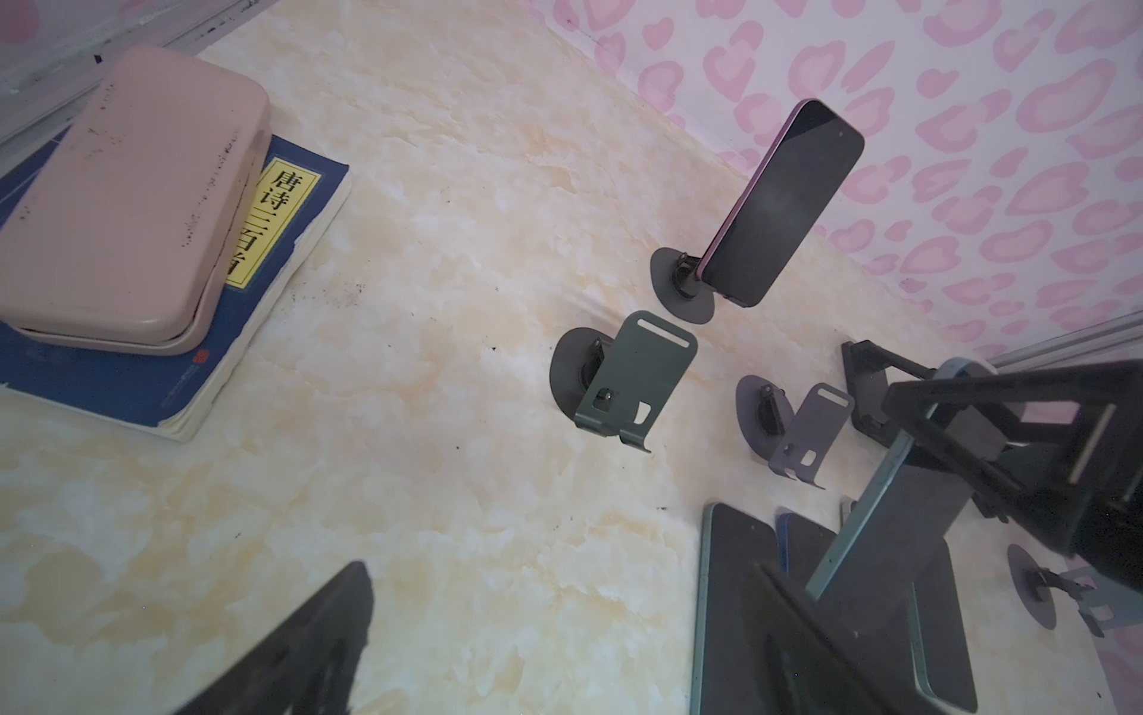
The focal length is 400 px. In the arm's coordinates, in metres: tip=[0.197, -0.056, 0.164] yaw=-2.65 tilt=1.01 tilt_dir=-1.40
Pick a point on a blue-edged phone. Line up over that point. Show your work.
Blue-edged phone: at (890, 514)
Spot straight below the gripper: (424, 582)
Offset right in the image ≈ 0.206 m
Offset up in the image ≈ 0.026 m
Image right, in the arm's axes = (cos(yaw), sin(yaw)) = (cos(-2.65), sin(-2.65)) = (-0.882, -0.472)
Image up, in the arm's axes = (-sin(yaw), cos(yaw)) = (0.472, -0.882)
Move = offset right × image right + offset up × image up = 0.206 × (-0.882, -0.472) + 0.026 × (0.472, -0.882) = (-0.169, -0.120) m
Goal = tip + move = (0.197, -0.056) + (-0.169, -0.120) = (0.028, -0.176) m
Length of the move = √((-0.169)² + (-0.120)²) = 0.207 m
Already lined up (within 0.02 m)? 0.207 ≥ 0.02, so no
